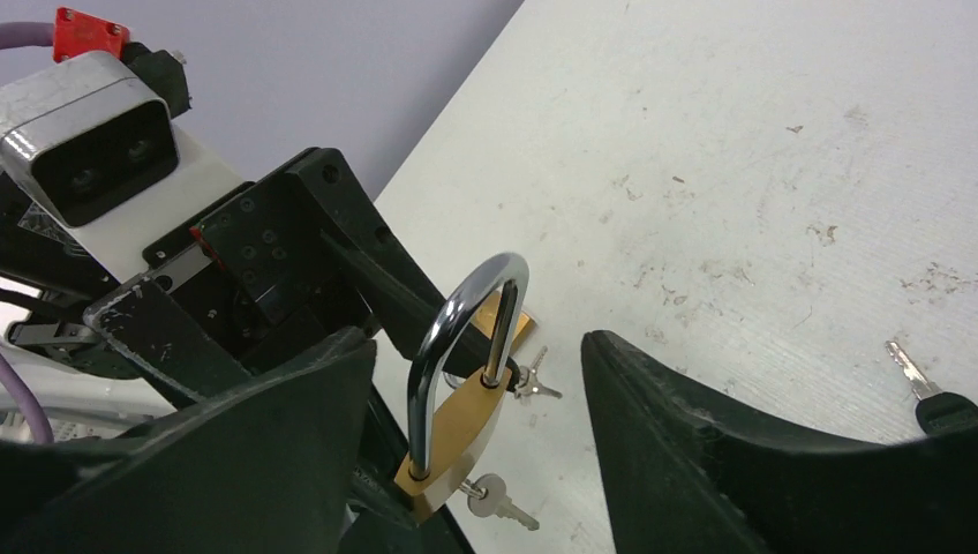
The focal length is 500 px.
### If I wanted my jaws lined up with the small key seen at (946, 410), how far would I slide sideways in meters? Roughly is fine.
Right by 0.25 m

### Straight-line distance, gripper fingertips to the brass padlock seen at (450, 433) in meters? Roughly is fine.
0.04 m

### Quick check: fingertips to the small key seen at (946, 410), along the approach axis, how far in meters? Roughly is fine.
0.03 m

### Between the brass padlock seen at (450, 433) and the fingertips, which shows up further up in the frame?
The fingertips

